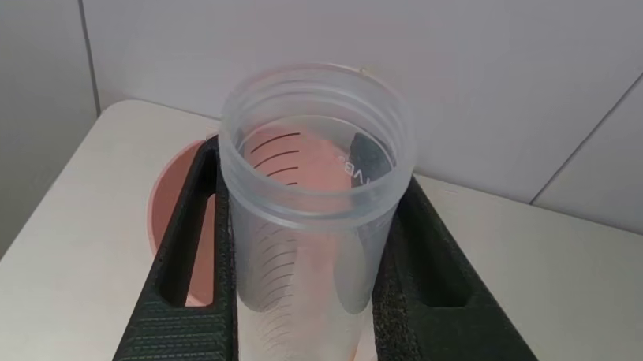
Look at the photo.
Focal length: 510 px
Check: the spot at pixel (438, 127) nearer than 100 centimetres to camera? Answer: yes
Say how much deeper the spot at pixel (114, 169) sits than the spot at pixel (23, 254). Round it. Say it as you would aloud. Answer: six centimetres
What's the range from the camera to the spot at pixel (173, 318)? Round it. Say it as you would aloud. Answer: seven centimetres
